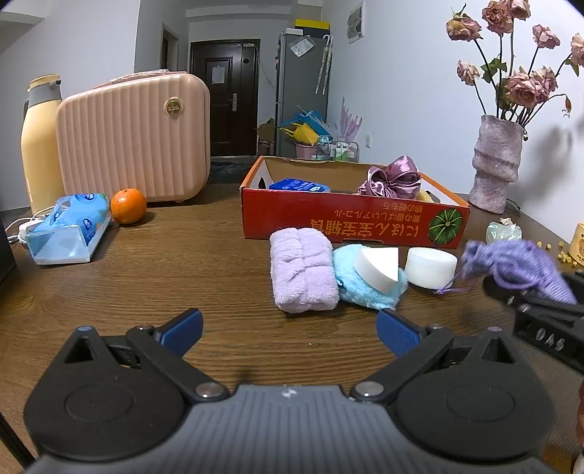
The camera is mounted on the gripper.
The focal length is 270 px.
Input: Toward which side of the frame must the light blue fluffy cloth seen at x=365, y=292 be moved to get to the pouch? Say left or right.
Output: Right.
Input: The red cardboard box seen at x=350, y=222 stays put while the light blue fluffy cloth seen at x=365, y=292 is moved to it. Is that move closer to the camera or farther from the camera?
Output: Farther.
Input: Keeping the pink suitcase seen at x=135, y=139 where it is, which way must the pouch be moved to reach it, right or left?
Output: Left.
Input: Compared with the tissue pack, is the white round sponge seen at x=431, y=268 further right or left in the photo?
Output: Right.
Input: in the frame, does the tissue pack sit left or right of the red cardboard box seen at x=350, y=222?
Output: Left.
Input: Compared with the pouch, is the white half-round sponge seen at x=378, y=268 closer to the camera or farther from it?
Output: Farther.
